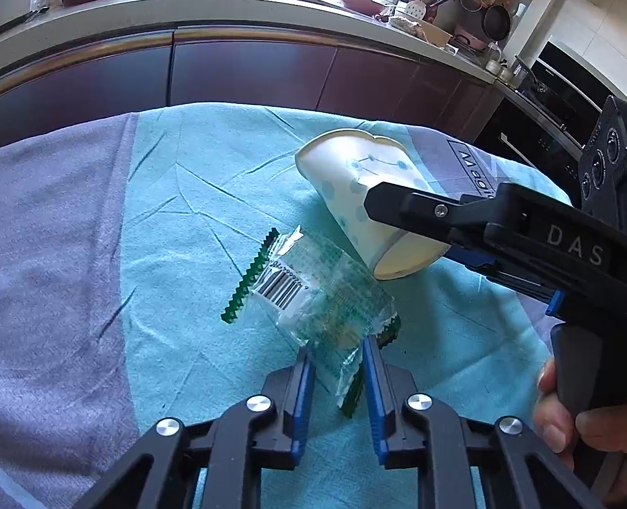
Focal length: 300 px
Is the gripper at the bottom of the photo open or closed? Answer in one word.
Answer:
Open
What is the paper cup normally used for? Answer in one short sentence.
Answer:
It is used for holding drinks.
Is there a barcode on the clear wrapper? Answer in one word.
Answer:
Yes
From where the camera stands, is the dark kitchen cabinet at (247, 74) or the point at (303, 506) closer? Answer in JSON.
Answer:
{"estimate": "point at (303, 506)"}
